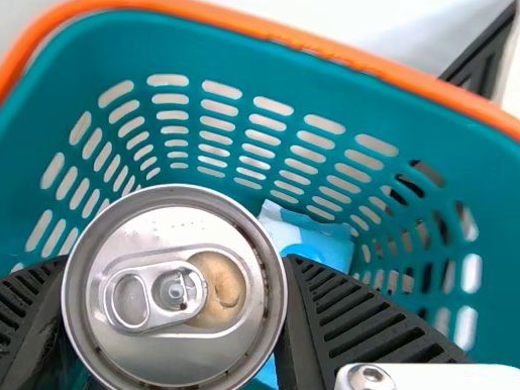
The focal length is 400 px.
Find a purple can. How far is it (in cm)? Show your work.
Location: (124, 232)
Opposite edges: (83, 364), (264, 229)
Apparent size = sqrt((264 - 83)^2 + (364 - 229)^2) = 226 px
Actual size ≈ 5.7 cm
Depth = focal length * actual size / apparent size = 400 * 5.7 / 226 = 10.1 cm
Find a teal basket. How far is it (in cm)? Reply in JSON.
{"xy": [286, 70], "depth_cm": 21.6}
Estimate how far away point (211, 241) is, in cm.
10.7
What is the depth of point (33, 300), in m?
0.099
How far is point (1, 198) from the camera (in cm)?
18.3
